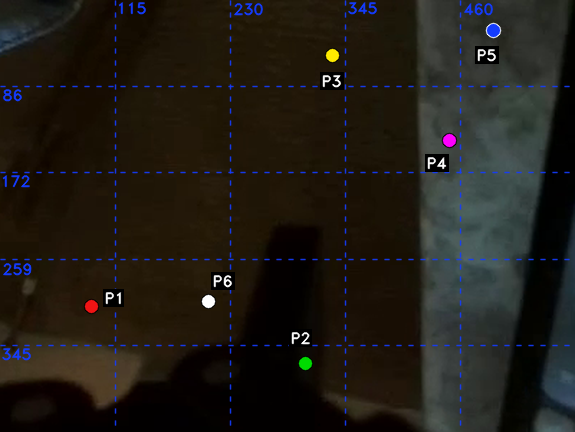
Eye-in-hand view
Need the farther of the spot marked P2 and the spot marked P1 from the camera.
The spot marked P1
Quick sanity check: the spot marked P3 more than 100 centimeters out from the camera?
No
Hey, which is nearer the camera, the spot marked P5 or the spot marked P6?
The spot marked P5
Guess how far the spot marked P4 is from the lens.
18.7 centimeters
